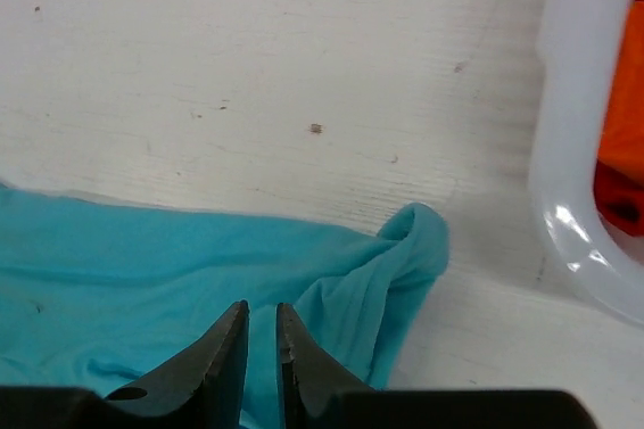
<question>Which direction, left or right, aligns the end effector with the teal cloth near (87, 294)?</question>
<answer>Left.</answer>
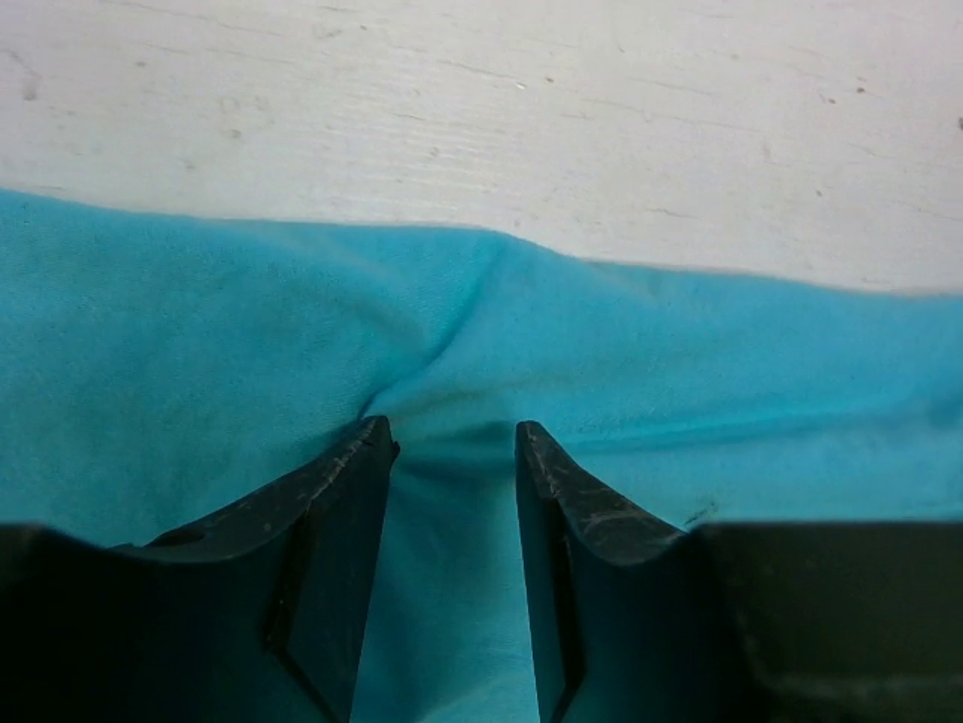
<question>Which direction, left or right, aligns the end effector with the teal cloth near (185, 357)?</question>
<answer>Left.</answer>
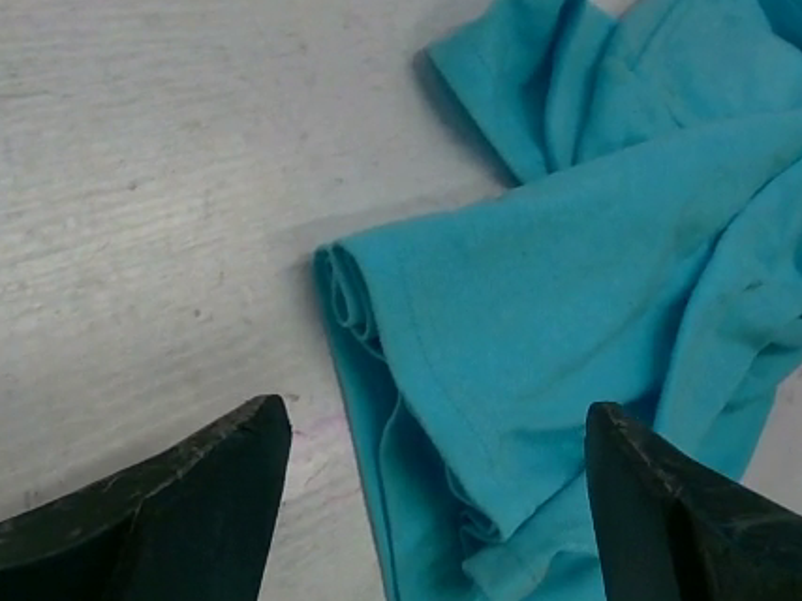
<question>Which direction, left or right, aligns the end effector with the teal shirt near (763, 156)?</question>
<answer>Right.</answer>
